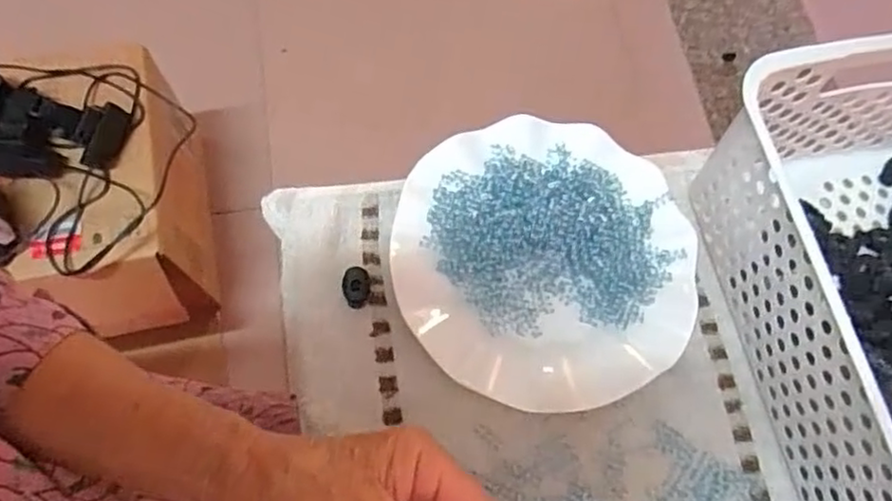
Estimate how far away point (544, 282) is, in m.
0.387
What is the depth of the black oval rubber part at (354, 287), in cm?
39.9
